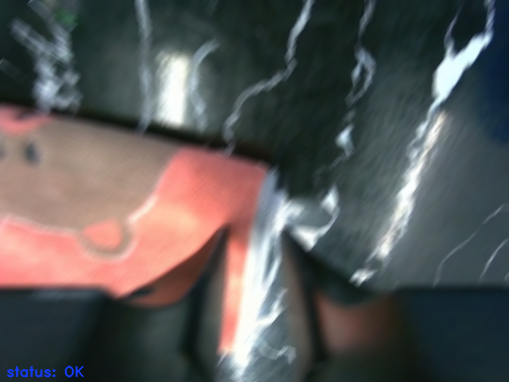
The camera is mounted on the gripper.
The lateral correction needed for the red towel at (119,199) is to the left.
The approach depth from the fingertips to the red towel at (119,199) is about 1.9 cm.
